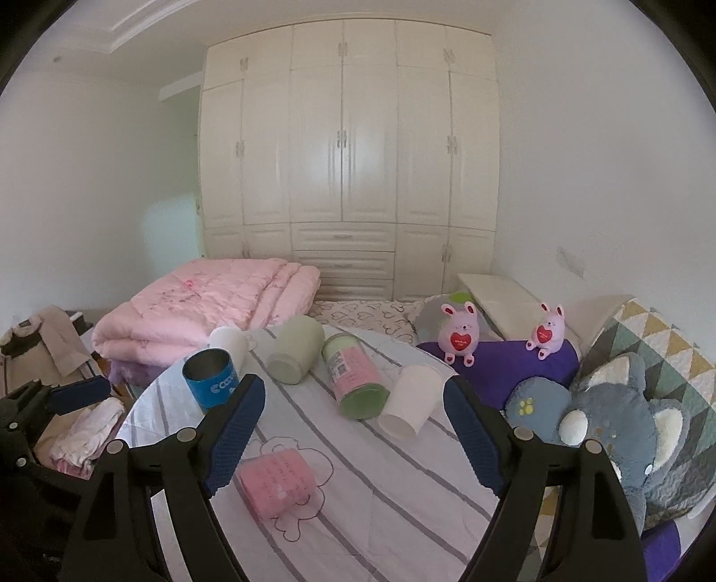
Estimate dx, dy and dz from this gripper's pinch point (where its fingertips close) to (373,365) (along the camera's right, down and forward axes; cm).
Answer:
(2.8, 4.6, 25.2)

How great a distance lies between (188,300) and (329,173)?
1.333 m

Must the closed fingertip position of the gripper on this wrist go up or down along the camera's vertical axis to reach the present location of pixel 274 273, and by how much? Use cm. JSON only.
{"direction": "up", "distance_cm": 22.2}

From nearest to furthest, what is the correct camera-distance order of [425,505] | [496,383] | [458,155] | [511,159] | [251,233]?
[425,505], [496,383], [511,159], [458,155], [251,233]

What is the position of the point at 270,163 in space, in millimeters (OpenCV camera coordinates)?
(-622, -1088, 1826)

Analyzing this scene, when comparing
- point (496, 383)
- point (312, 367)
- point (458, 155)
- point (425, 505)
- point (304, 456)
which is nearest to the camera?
point (425, 505)

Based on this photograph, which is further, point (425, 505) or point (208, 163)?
point (208, 163)

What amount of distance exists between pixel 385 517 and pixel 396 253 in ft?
6.403

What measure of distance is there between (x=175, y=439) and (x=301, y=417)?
31.3cm

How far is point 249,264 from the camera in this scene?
1.571 m

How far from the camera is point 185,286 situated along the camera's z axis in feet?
4.124

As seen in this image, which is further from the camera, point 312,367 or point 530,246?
point 530,246

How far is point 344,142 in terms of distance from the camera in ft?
5.698

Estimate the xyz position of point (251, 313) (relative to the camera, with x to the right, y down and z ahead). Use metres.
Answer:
(-0.416, 0.026, 1.082)

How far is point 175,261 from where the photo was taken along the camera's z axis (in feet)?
9.383

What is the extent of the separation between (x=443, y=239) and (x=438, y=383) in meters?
1.838

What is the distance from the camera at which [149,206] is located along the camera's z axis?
2.324 m

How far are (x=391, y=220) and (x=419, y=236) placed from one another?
24.1 cm

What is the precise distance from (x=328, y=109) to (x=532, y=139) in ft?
4.622

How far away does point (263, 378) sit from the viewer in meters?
0.430

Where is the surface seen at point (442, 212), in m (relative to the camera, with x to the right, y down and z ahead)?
(0.668, -0.700, 1.891)

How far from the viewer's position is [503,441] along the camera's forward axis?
2.74 inches

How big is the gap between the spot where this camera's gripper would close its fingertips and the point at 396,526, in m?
0.206

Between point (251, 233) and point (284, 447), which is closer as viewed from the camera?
point (284, 447)

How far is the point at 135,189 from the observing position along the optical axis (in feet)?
6.781

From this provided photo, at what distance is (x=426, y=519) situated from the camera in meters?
0.213

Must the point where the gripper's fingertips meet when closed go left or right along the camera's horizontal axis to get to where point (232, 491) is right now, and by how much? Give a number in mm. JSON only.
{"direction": "left", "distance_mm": 136}
